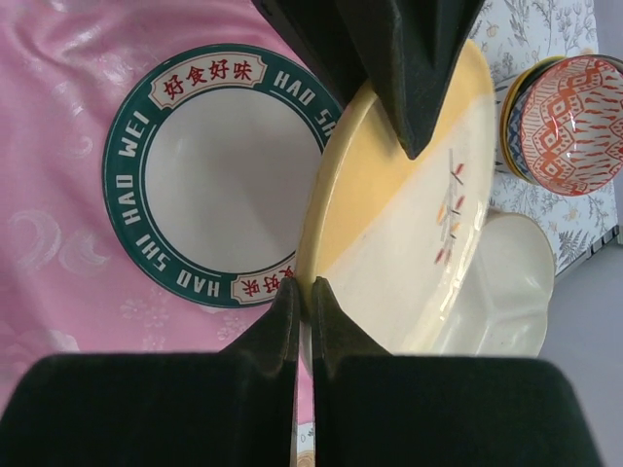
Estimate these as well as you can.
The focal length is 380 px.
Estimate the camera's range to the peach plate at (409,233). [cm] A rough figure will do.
I'd estimate 20 centimetres.

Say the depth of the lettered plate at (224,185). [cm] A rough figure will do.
Its depth is about 30 centimetres.

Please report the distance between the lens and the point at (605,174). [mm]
The depth is 343 millimetres.

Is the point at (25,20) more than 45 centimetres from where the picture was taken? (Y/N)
N.

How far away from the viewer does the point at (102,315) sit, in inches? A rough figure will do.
Depth: 11 inches.

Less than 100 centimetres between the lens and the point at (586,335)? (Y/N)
Y.

